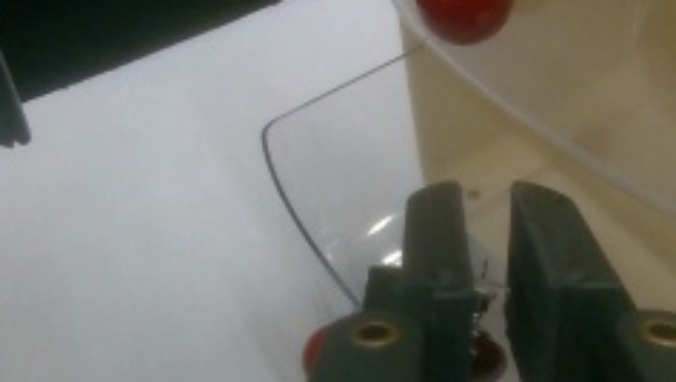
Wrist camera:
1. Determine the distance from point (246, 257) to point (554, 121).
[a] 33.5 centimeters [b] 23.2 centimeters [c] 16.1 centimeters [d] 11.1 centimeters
c
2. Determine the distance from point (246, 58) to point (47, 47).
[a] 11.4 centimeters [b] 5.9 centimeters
a
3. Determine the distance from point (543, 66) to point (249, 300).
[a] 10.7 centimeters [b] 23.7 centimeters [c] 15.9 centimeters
c
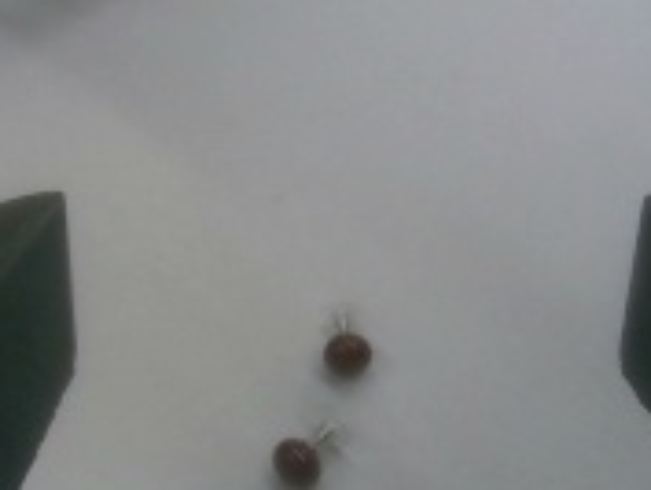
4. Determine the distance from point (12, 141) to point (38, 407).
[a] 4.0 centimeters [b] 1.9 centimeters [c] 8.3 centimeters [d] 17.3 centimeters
d
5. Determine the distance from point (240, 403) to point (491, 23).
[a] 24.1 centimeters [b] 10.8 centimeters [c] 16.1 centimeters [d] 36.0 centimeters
c
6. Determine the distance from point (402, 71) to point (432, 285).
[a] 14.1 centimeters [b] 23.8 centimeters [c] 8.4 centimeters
c
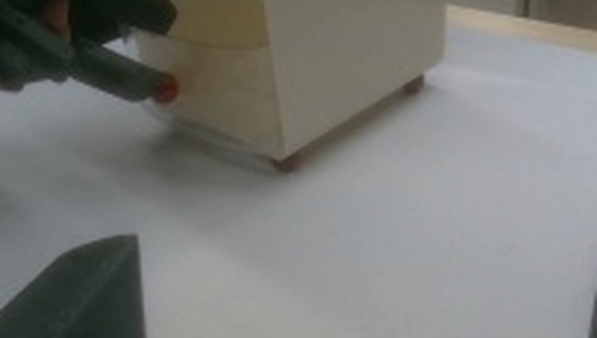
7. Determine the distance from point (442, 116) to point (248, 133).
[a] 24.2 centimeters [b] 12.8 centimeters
b
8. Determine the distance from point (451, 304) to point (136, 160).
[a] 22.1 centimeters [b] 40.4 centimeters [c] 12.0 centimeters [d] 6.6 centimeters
a
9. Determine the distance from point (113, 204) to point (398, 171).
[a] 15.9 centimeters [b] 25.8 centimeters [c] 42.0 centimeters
a
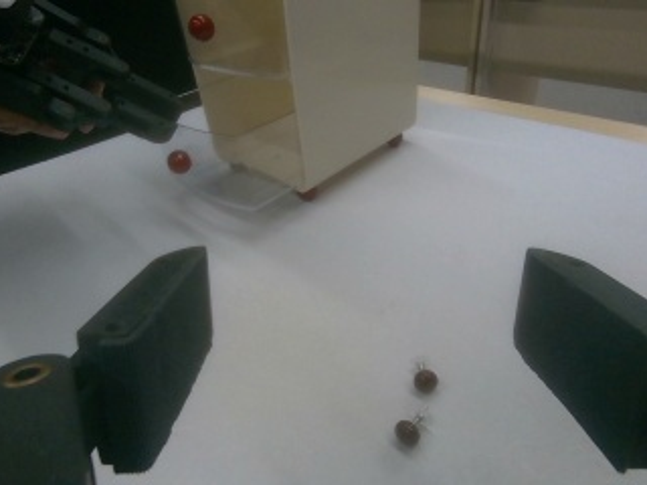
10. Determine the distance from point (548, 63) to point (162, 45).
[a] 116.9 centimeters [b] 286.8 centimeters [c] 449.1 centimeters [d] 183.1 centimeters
a
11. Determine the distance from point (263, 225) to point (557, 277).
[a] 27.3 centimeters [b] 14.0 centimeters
a
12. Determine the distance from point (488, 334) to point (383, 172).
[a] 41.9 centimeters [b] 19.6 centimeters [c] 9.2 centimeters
b
